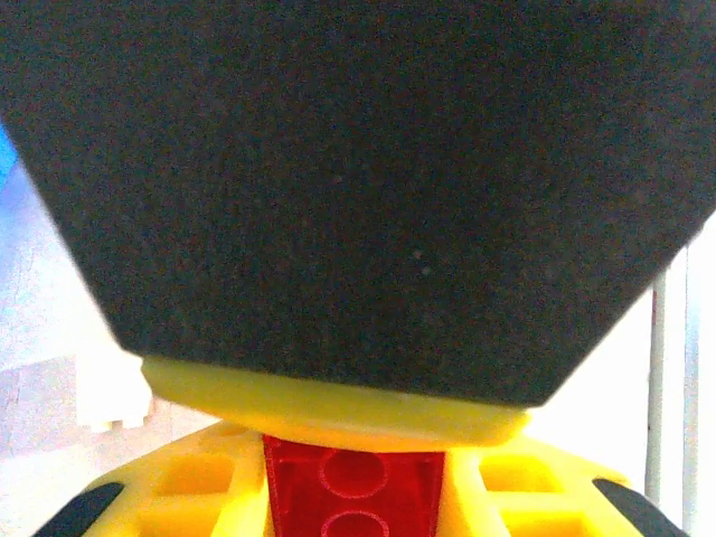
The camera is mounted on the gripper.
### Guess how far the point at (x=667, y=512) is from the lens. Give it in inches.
Approximately 8.8 inches

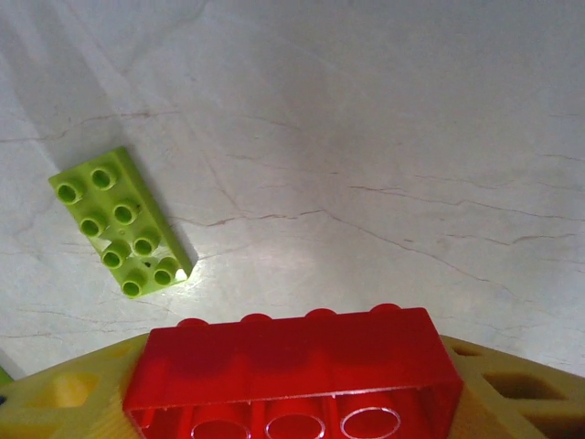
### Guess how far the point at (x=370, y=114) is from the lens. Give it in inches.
Approximately 5.6 inches

